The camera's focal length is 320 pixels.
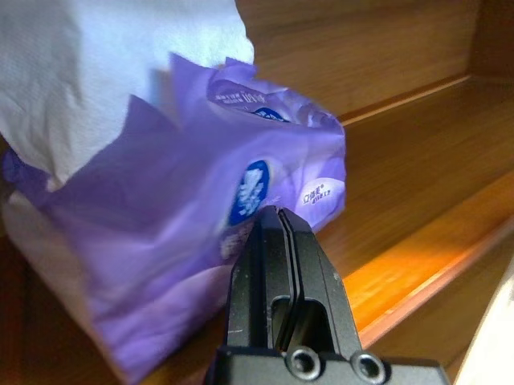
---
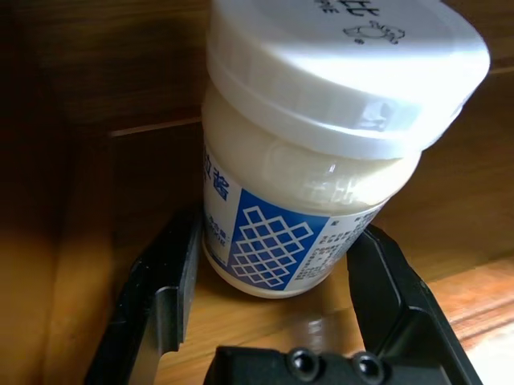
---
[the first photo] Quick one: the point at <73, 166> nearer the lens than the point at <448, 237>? yes
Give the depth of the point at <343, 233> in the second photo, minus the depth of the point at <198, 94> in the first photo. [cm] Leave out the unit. -3.5
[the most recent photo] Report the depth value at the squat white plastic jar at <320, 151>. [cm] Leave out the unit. 5.8
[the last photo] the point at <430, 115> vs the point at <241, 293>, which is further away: point at <241, 293>
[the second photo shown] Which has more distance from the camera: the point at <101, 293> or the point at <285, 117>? point at <101, 293>
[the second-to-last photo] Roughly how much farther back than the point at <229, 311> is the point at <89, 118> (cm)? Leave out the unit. 4.3
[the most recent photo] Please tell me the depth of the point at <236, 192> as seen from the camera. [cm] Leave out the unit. 7.3
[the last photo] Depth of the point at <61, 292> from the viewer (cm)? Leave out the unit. 11.5
